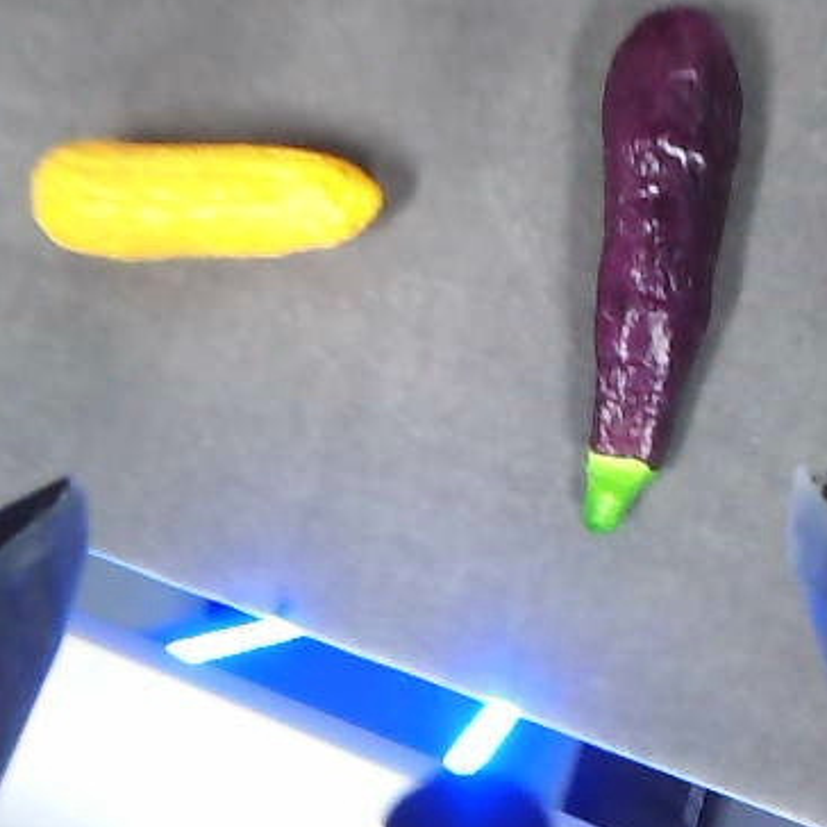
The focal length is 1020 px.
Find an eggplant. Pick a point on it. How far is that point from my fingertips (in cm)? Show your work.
Where the fingertips would meet: at (451, 503), depth ≈ 13.4 cm
Eggplant: at (662, 241), depth ≈ 31.1 cm
Ahead = object depth - fingertip depth = 31.1 - 13.4 = 17.7 cm
Right of the fingertips ≈ 6.4 cm
Down from the fingertips ≈ -4.5 cm
Straight-line distance = √(ahead² + right² + down²) = √(17.7² + 6.4² + (-4.5)²) = 19.4 cm
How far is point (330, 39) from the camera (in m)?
0.390
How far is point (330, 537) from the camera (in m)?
0.372
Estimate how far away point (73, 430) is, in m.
0.407
